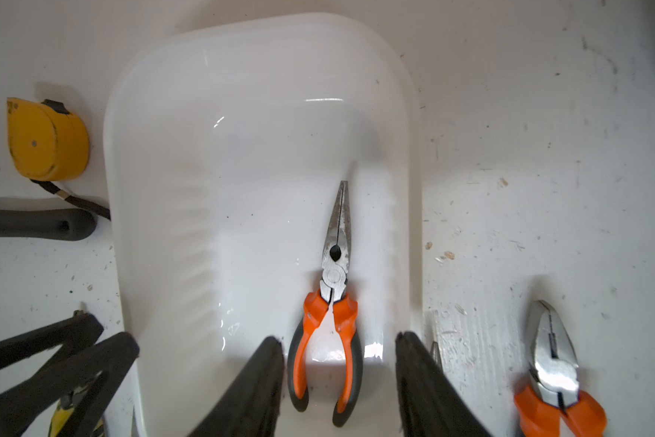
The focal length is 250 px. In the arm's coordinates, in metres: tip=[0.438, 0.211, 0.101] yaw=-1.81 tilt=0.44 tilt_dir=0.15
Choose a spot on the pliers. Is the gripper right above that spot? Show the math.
Pliers: pixel (338, 242)
Spot straight below the gripper: (356, 276)
Offset right in the picture ~ -0.012 m
Offset up in the picture ~ 0.024 m
Picture right, in the arm's axes = (cos(yaw), sin(yaw)) = (cos(-1.81), sin(-1.81)) = (-0.237, -0.972)
Picture up, in the arm's axes = (-sin(yaw), cos(yaw)) = (0.972, -0.237)
Move = offset right * picture right + offset up * picture up = -0.012 * (-0.237, -0.972) + 0.024 * (0.972, -0.237) = (0.026, 0.006) m
Goal = tip + move = (0.438, 0.211) + (0.026, 0.006) = (0.464, 0.217) m
Distance to move = sqrt(0.026**2 + 0.006**2) = 0.027 m
Lined up (within 0.02 m)? 0.027 >= 0.02, so no
